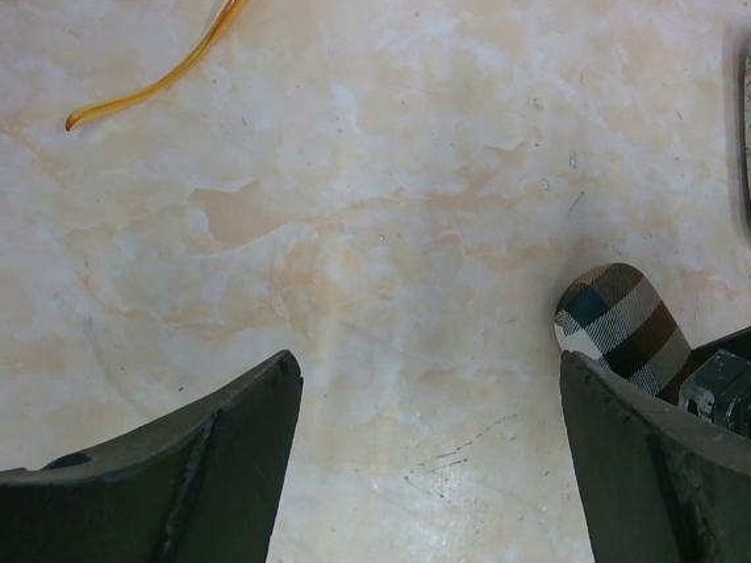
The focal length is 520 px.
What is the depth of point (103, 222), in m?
0.218
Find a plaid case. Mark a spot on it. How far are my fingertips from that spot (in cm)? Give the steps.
Where the fingertips would meet: at (430, 365), depth ≈ 14.9 cm
Plaid case: at (612, 317), depth ≈ 25.7 cm
Forward = object depth − fingertip depth = 25.7 − 14.9 = 10.8 cm
Right of the fingertips ≈ 9.2 cm
Down from the fingertips ≈ -1.0 cm
Total distance = √(forward² + right² + down²) = √(10.8² + 9.2² + (-1.0)²) = 14.2 cm
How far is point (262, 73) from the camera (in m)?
0.245
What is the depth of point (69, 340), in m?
0.211
